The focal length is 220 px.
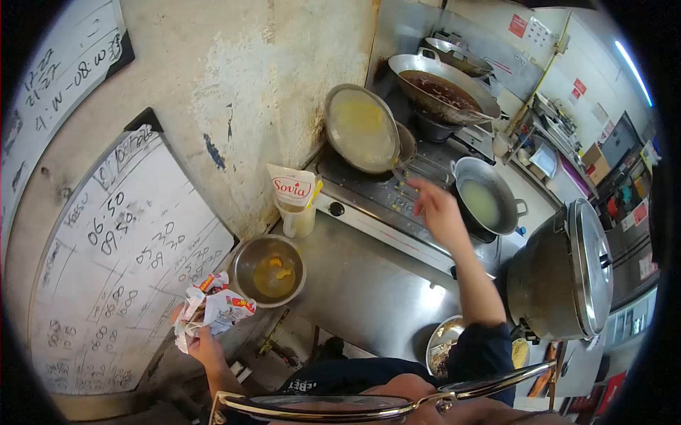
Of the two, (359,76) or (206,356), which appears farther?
(359,76)

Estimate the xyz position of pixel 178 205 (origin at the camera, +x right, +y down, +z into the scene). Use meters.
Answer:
(-0.239, -0.014, 0.280)

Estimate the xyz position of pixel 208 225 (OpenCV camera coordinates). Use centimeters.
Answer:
(-23.7, 2.2, 37.1)

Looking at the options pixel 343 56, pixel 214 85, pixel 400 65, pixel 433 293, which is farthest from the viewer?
pixel 400 65

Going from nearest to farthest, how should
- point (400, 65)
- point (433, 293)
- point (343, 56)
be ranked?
1. point (343, 56)
2. point (433, 293)
3. point (400, 65)

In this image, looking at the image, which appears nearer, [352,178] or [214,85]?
[214,85]

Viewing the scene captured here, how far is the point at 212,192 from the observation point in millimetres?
357

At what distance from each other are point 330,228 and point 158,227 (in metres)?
0.518

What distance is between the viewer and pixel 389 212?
1.970ft

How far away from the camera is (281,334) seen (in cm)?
112.3

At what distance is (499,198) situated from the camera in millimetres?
582

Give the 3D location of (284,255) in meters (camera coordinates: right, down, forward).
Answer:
(-0.142, 0.122, 0.635)

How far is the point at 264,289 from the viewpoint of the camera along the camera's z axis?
58.0 cm

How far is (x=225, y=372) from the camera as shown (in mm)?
274

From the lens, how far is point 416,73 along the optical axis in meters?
0.850

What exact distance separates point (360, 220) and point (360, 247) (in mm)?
84

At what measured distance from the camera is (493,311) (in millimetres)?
261

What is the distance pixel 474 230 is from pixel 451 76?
855 millimetres

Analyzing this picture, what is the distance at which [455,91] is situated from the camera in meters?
0.815

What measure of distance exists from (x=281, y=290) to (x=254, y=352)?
83.2 centimetres

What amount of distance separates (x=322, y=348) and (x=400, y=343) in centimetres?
77.5

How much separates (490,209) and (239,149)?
0.700m
